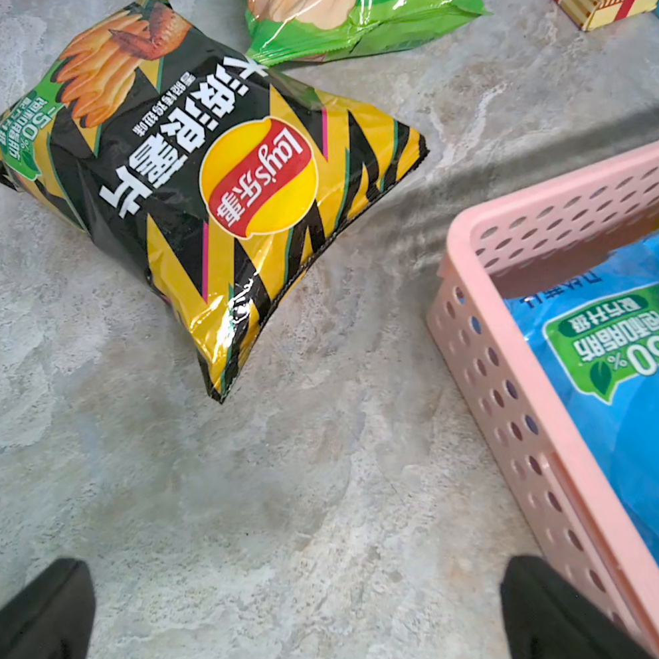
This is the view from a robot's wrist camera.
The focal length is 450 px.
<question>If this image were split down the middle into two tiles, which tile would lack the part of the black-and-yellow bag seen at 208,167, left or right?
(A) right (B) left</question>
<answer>A</answer>
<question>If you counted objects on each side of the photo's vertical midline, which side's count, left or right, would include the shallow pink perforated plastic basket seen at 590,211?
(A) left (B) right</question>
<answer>B</answer>
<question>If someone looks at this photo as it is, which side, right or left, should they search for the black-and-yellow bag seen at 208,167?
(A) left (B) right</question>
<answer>A</answer>
